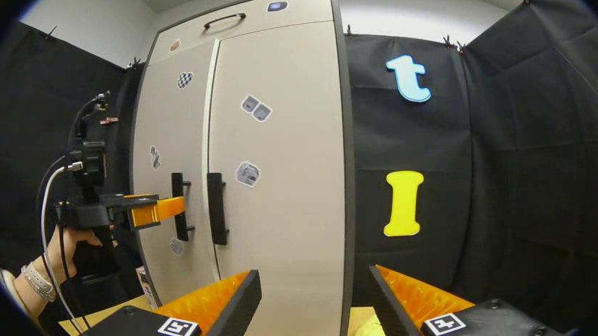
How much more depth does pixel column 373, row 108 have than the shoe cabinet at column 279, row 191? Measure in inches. 21 inches
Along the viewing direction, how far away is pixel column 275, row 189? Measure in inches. 15 inches
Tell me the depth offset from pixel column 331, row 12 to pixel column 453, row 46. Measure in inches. 20 inches
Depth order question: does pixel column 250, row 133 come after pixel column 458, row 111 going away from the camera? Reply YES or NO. NO
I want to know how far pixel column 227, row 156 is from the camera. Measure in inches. 16 inches
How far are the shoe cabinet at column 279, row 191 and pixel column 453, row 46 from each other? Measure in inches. 51 inches
